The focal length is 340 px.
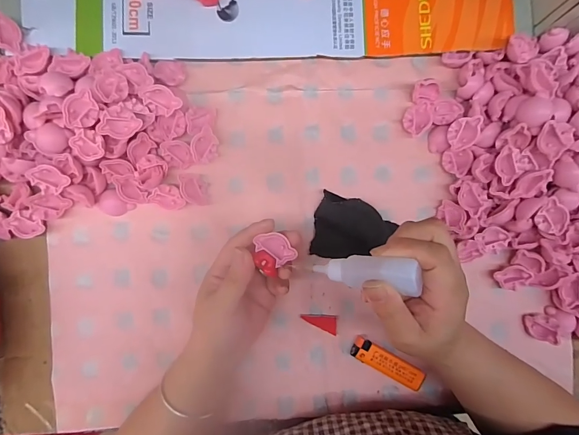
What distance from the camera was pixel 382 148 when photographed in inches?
14.84

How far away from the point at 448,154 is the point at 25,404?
1.663ft

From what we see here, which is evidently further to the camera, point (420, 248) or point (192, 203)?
point (192, 203)

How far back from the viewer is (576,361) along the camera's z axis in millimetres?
378

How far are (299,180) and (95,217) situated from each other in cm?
21.2

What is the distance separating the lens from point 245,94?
14.42 inches

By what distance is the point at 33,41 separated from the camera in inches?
12.74

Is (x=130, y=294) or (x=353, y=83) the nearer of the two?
(x=130, y=294)

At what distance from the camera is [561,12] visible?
34.9cm

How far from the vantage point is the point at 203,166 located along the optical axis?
35.2 centimetres

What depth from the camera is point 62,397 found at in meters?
0.329

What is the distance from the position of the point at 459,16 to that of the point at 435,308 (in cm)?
31.3

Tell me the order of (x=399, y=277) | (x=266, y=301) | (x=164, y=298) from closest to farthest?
1. (x=399, y=277)
2. (x=266, y=301)
3. (x=164, y=298)

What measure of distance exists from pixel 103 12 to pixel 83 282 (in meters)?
0.269

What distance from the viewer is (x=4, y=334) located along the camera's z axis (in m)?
0.331

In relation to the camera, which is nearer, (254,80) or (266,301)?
(266,301)

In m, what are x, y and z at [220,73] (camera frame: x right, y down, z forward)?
(-0.072, -0.149, 0.364)

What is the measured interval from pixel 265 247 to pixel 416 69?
0.263 metres

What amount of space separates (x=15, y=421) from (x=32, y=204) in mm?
220

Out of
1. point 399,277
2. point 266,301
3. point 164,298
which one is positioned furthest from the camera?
point 164,298

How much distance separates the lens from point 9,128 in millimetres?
310

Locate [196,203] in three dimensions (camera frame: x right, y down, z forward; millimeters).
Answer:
(-96, -14, 351)

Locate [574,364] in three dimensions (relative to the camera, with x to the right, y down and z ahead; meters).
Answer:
(0.312, 0.161, 0.377)
